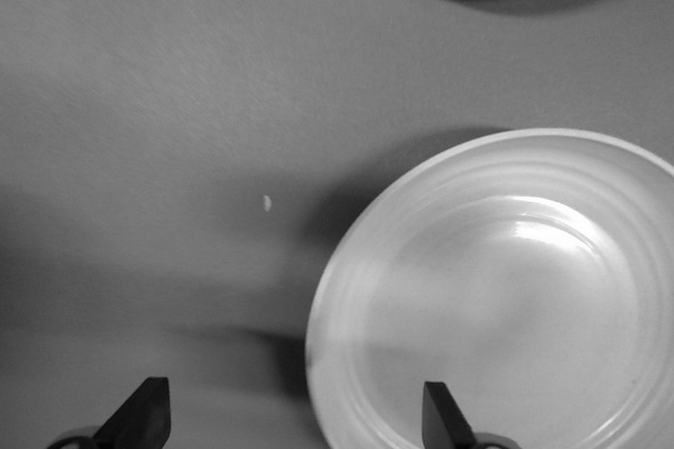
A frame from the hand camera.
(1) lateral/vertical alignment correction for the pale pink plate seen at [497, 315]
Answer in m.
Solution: right 0.097; up 0.021
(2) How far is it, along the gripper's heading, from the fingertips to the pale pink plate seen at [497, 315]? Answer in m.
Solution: 0.052
